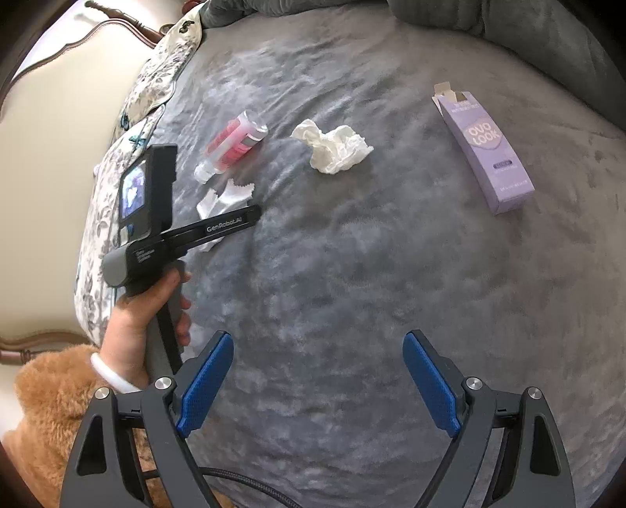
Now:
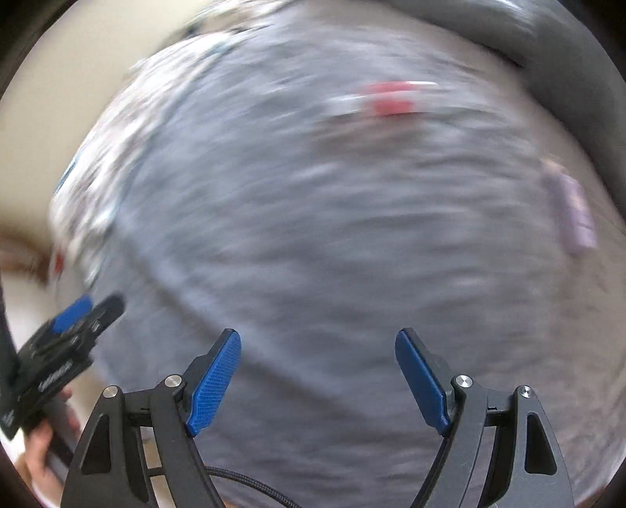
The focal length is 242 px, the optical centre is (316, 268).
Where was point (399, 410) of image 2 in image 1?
[284, 433]
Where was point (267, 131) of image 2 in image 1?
hidden
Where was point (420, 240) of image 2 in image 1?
[263, 283]
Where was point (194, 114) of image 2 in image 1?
hidden
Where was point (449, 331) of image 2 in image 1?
[305, 365]
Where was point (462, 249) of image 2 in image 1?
[304, 279]
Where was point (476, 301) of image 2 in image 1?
[328, 332]
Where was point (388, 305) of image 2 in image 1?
[250, 347]
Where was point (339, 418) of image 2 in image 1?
[248, 435]
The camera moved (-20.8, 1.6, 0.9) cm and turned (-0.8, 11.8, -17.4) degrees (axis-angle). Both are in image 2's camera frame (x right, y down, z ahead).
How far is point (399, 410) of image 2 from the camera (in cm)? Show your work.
In image 1: (284, 433)
Lens distortion: too large to triangulate
Estimated depth ≈ 19.2 cm
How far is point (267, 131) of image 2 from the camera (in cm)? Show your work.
In image 1: hidden, so can't triangulate
Estimated depth ≈ 28.8 cm
